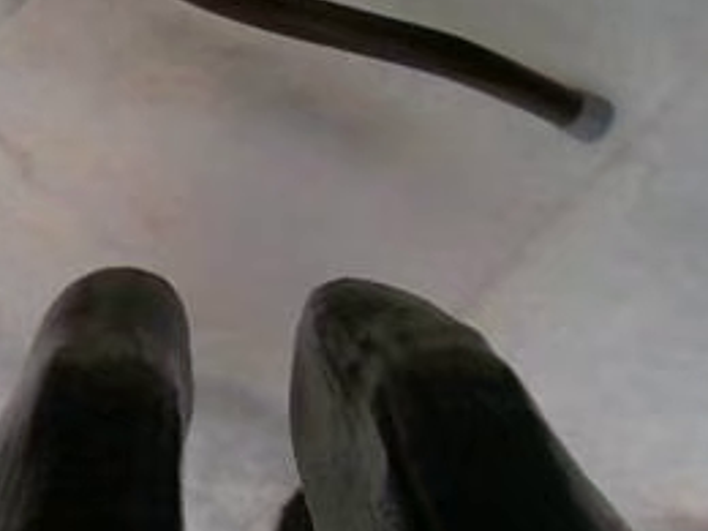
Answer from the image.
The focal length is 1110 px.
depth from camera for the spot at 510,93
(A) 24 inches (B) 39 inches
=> (A) 24 inches
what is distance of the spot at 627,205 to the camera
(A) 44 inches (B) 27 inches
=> (B) 27 inches
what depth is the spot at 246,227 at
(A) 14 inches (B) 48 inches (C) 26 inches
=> (C) 26 inches
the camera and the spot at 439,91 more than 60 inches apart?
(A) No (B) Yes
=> (A) No
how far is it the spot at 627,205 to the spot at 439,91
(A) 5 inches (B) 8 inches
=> (A) 5 inches
